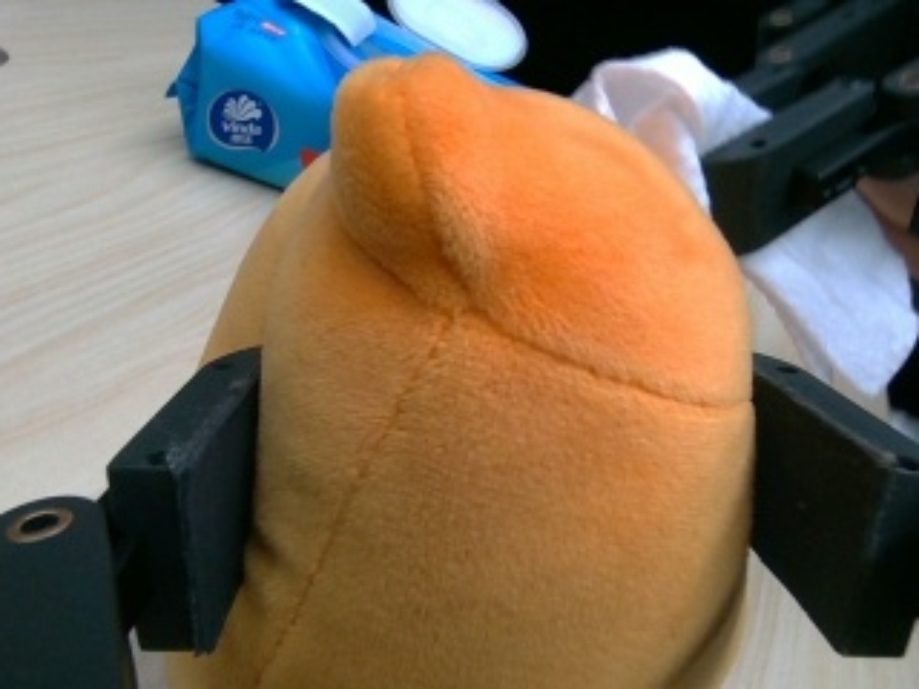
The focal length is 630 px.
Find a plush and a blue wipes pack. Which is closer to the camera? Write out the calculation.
Plush: at (486, 302), depth ≈ 6.7 cm
Blue wipes pack: at (277, 50), depth ≈ 28.2 cm
Compare the depths: 6.7 < 28.2
Closer to the camera: plush
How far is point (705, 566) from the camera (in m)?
0.073
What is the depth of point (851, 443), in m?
0.071
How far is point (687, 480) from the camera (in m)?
0.070
